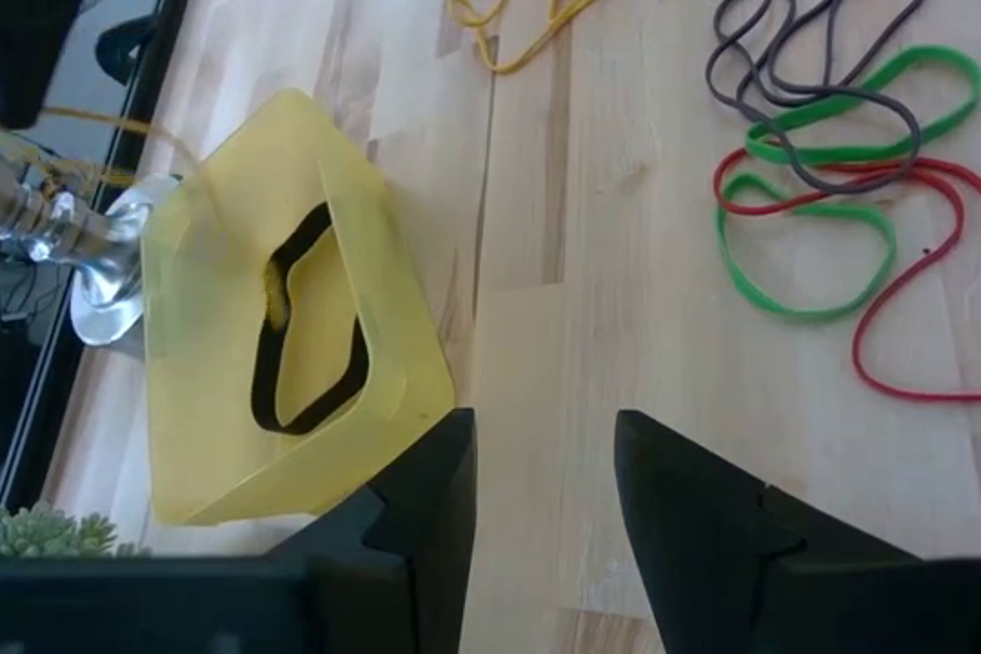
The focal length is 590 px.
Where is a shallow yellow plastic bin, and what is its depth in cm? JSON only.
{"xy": [267, 173], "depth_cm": 32.5}
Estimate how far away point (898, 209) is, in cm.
19.6
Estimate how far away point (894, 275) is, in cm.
19.1
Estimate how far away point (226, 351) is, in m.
0.32
